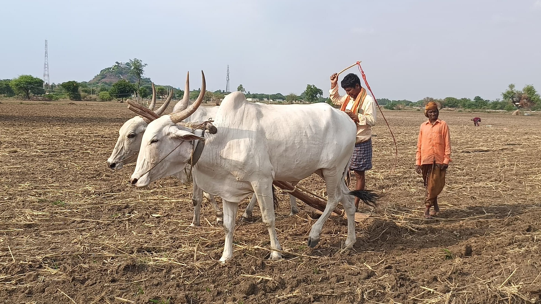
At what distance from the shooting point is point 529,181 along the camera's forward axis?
9249 millimetres

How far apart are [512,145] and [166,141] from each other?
15173 millimetres

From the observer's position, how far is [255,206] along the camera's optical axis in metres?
7.12

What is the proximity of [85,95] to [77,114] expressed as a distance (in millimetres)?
41157

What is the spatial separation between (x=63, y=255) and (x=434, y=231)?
14.5ft

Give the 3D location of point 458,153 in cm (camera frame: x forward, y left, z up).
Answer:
(1385, -583, -3)

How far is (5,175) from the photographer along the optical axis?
866cm

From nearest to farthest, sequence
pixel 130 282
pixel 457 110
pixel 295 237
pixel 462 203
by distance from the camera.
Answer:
pixel 130 282 < pixel 295 237 < pixel 462 203 < pixel 457 110

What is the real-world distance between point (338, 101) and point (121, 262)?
3.61 meters

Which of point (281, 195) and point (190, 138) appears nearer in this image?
point (190, 138)

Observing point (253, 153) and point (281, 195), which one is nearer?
point (253, 153)

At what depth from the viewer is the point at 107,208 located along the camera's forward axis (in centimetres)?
666

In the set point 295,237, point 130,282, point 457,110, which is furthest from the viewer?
point 457,110

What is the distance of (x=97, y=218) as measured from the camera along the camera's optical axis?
20.4 ft

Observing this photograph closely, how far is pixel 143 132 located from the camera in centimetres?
603

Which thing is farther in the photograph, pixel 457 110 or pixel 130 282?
pixel 457 110

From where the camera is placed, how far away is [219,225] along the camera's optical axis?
611 cm

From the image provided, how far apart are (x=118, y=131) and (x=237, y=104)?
1501cm

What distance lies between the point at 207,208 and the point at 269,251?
2128 millimetres

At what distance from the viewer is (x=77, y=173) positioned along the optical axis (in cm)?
910

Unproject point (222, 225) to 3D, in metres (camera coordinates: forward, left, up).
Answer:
(6.00, 0.62, -0.97)

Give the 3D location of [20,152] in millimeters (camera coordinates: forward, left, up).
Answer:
(11455, 6183, -1)

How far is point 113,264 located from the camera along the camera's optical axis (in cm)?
459
